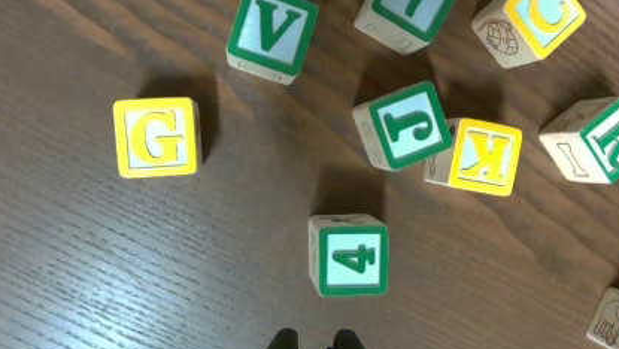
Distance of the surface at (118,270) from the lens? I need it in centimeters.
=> Approximately 22.0 centimeters
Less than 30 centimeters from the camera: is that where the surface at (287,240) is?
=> Yes
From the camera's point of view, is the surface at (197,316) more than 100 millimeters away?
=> Yes
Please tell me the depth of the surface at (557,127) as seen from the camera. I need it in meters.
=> Approximately 0.234 meters
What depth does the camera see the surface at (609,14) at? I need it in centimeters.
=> Approximately 24.6 centimeters
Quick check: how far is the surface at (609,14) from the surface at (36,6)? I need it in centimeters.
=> Approximately 27.3 centimeters
